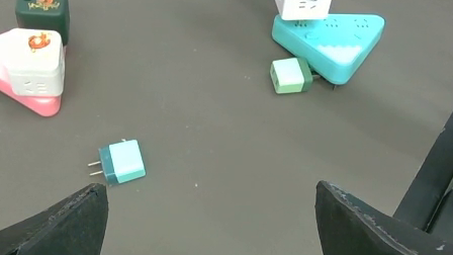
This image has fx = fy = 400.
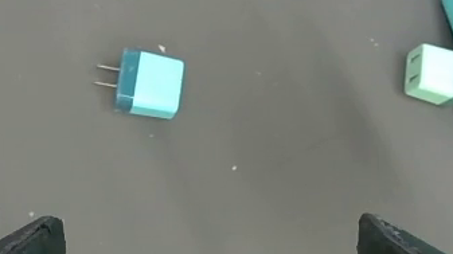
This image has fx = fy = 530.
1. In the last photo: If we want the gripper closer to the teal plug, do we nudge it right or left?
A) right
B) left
B) left
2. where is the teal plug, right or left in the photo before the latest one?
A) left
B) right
A) left
